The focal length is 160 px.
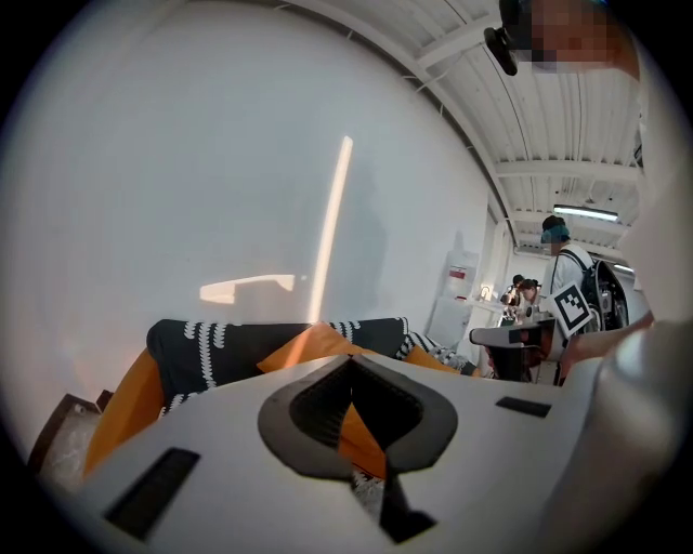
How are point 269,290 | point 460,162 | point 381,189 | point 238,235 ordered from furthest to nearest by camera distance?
point 460,162 → point 381,189 → point 269,290 → point 238,235

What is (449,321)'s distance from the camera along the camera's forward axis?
133.6 cm

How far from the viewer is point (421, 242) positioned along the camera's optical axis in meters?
1.194

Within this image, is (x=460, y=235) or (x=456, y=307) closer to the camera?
(x=456, y=307)

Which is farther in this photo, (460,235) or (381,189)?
(460,235)

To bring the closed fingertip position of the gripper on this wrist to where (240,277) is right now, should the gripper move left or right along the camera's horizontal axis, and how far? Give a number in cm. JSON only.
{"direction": "left", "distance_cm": 45.3}

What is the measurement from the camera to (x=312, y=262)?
30.99 inches

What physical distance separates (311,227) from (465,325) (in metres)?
1.571

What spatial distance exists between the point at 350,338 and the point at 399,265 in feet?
1.939

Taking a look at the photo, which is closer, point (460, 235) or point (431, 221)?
point (431, 221)

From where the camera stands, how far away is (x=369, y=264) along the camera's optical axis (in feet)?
3.186

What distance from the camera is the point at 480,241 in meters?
1.959

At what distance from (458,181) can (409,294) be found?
1.340m

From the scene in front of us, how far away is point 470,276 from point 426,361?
89.8 cm

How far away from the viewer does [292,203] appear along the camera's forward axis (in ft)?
2.229

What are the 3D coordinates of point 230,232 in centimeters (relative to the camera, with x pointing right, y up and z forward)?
(-46.6, 18.6, 57.2)

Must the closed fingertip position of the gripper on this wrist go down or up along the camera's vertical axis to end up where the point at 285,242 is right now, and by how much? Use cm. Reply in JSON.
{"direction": "up", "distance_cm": 21.0}

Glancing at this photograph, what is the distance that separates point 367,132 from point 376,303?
1075 mm

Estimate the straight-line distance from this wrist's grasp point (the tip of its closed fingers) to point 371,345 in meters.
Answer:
0.976

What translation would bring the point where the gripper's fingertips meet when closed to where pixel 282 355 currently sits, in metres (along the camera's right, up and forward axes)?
(-0.258, -0.259, 0.483)

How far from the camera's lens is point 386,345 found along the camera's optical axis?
3.479 feet

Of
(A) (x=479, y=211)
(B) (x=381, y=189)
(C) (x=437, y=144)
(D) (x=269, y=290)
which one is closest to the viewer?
(D) (x=269, y=290)

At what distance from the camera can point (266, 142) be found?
547 millimetres

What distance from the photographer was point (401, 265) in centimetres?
111.8

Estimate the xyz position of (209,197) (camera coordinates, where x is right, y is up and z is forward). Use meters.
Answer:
(-0.532, 0.317, 0.496)

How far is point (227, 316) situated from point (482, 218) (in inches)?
118.32

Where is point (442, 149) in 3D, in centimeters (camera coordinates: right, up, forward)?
(90.0, 118.2, 114.5)
